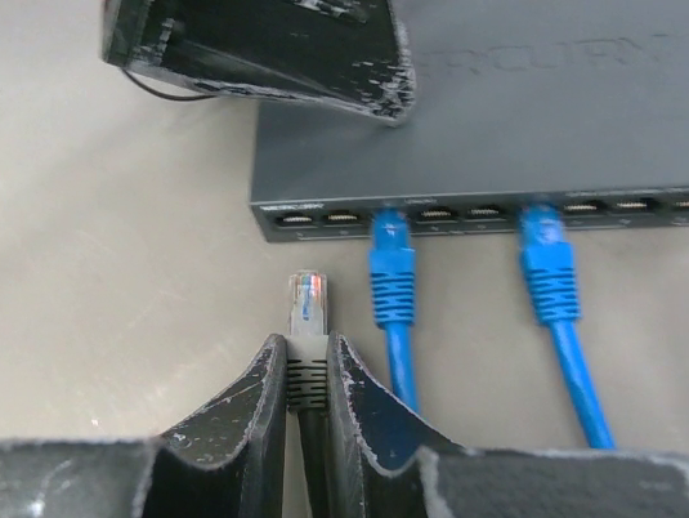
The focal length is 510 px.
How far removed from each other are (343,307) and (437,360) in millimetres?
34

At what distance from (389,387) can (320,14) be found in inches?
4.02

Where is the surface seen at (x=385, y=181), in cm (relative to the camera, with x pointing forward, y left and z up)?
(15.1, -1.2, 2.3)

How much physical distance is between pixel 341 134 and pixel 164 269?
76 millimetres

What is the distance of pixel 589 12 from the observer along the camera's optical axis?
0.567 feet

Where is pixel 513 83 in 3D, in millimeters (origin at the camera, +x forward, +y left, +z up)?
(163, -53, 55)

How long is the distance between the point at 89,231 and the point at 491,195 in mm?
141

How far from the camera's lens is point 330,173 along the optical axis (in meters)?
0.154

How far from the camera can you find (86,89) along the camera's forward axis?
21.4 cm

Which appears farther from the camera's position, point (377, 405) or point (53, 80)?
point (53, 80)

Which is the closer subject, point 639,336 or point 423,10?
point 639,336

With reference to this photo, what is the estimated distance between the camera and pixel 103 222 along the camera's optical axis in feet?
0.603

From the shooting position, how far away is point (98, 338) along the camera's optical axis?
0.164 metres

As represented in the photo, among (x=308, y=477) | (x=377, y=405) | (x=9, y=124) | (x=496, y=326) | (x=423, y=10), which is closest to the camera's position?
(x=377, y=405)

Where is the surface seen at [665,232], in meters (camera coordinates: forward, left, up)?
(0.165, -0.102, 0.008)

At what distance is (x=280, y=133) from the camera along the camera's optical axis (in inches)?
6.35

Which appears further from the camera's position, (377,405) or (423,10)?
(423,10)

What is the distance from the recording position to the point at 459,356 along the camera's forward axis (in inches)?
6.01

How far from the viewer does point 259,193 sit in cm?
15.2

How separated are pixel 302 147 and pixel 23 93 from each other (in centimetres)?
14.5

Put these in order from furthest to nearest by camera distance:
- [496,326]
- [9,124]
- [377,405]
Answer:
[9,124] → [496,326] → [377,405]

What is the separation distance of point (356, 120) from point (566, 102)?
64mm

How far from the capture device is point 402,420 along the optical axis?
0.278 ft
